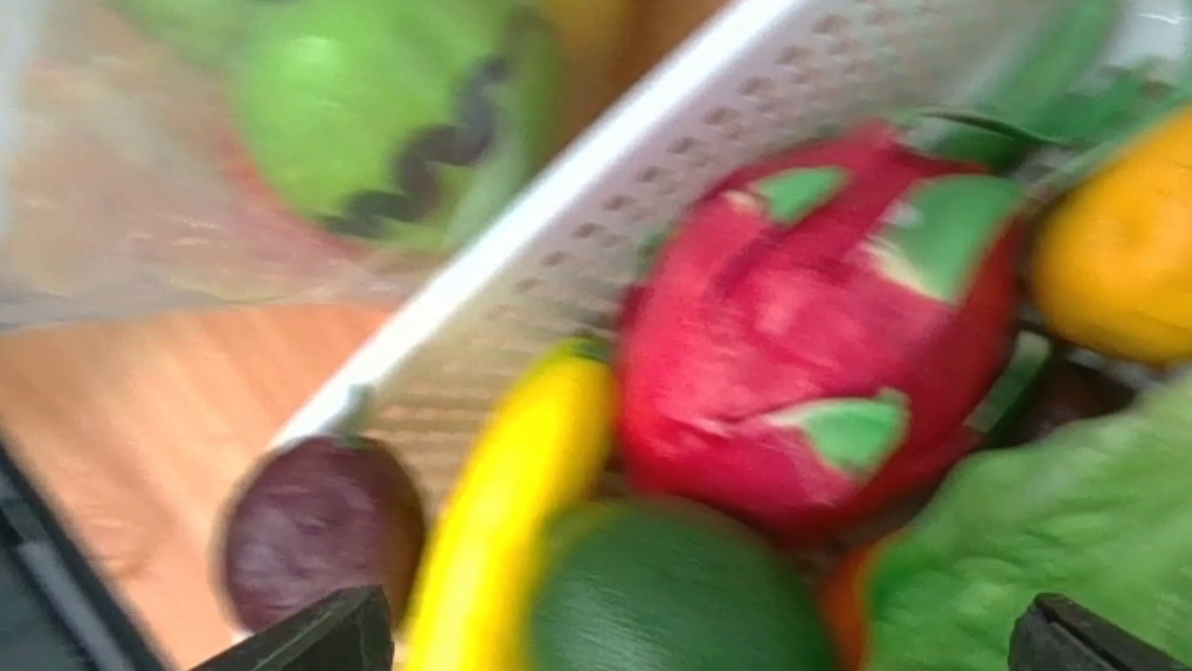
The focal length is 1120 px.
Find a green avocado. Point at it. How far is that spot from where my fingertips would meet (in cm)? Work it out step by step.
Where the fingertips would meet: at (691, 614), depth ≈ 14.9 cm
Green avocado: at (676, 633), depth ≈ 24.1 cm
Forward = object depth - fingertip depth = 24.1 - 14.9 = 9.2 cm
Right of the fingertips ≈ -0.4 cm
Down from the fingertips ≈ 1.5 cm
Total distance = √(forward² + right² + down²) = √(9.2² + (-0.4)² + 1.5²) = 9.3 cm
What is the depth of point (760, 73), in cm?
27.5
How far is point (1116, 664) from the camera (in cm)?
11.3
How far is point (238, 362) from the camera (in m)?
0.436
